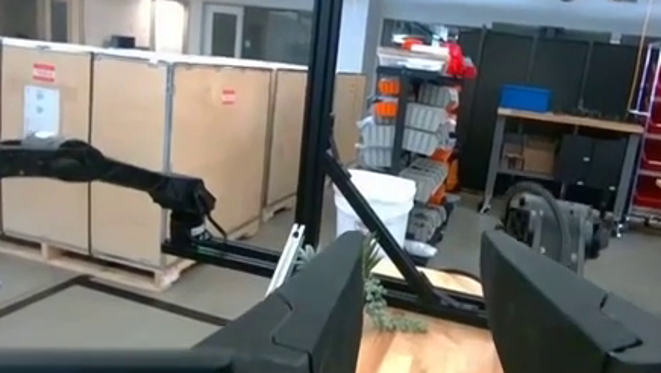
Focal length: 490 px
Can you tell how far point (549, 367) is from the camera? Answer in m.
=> 0.07 m
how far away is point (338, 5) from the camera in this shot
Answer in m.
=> 0.72 m
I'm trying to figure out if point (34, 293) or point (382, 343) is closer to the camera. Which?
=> Point (382, 343)
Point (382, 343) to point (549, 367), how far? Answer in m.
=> 0.64 m
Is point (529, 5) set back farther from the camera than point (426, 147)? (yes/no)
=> Yes
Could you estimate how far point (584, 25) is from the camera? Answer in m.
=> 4.32 m
